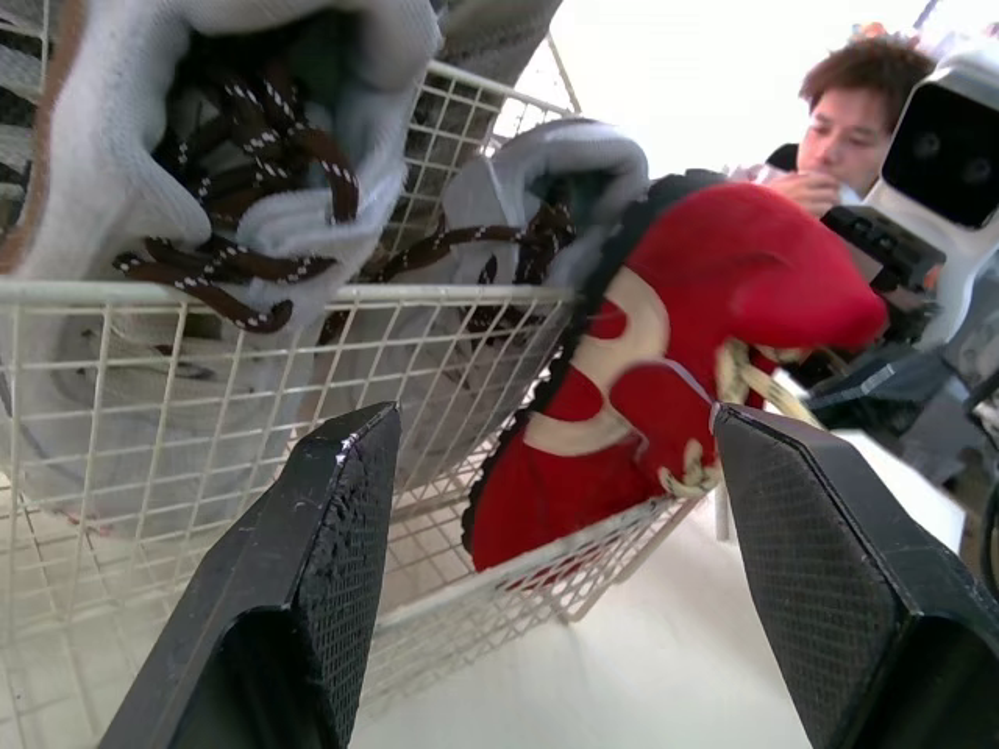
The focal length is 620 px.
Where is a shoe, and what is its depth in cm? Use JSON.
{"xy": [720, 276], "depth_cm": 16.4}
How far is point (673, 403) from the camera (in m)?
0.174
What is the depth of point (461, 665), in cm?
25.1
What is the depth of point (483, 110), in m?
0.225
